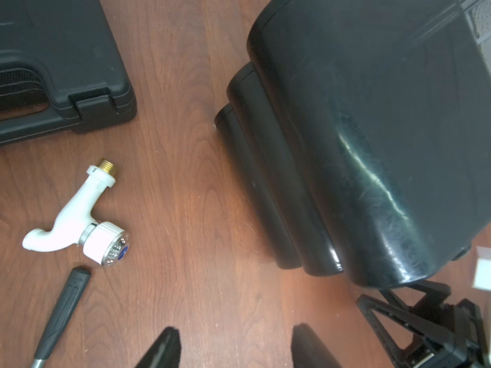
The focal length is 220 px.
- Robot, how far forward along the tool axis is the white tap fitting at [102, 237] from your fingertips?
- 117 millimeters
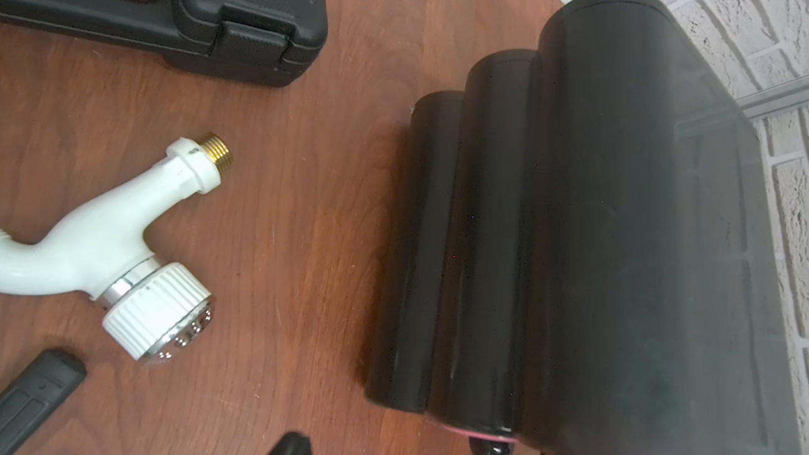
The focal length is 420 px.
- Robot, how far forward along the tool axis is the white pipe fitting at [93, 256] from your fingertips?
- 84 millimeters
